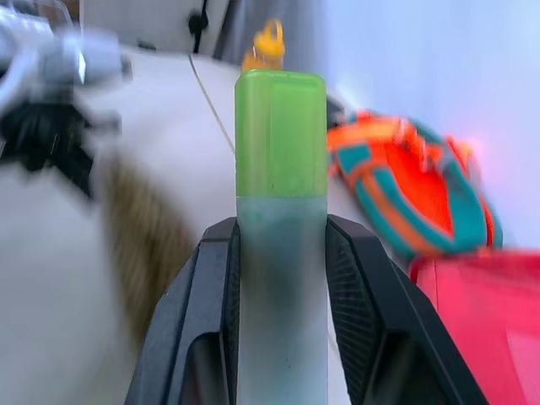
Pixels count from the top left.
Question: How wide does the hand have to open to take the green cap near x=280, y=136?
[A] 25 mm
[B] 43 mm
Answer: [A] 25 mm

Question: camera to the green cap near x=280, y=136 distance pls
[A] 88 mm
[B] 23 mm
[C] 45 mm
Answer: [A] 88 mm

